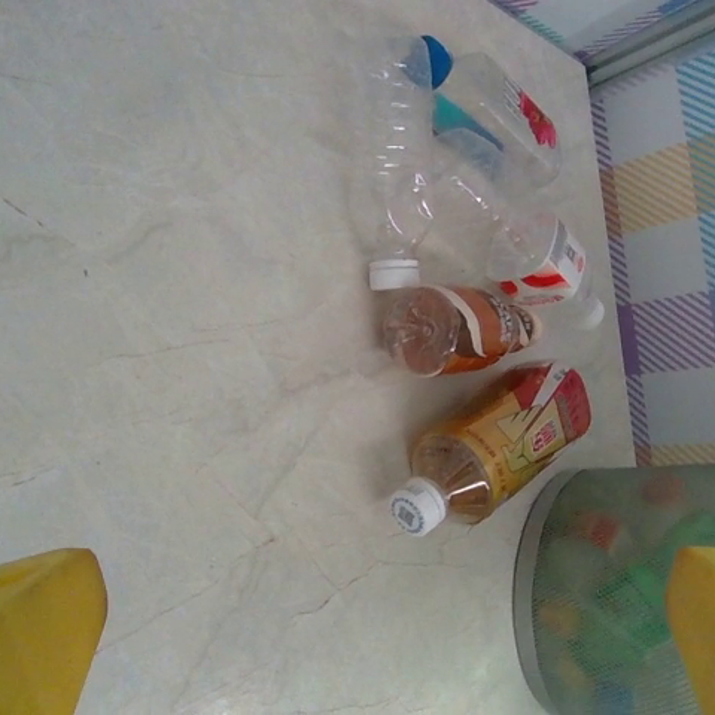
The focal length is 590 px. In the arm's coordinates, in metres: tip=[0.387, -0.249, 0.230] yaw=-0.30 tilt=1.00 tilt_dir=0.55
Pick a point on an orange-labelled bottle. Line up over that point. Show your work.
Orange-labelled bottle: at (496, 443)
Going straight down, the gripper lands at: (17, 529)
Gap right in the image ≈ 0.243 m
Gap up in the image ≈ 0.044 m
Image right, in the arm's axes = (cos(yaw), sin(yaw)) = (cos(-0.30), sin(-0.30)) = (0.955, -0.296)
Image up, in the arm's axes = (-sin(yaw), cos(yaw)) = (0.296, 0.955)
Move = gap right × image right + gap up × image up = 0.243 × (0.955, -0.296) + 0.044 × (0.296, 0.955) = (0.245, -0.030) m
Target = tip + move = (0.387, -0.249) + (0.245, -0.030) = (0.632, -0.279) m
Length of the move = √(0.245² + (-0.030)²) = 0.247 m
Lined up before moving (within 0.02 m)? 0.247 ≥ 0.02, so no
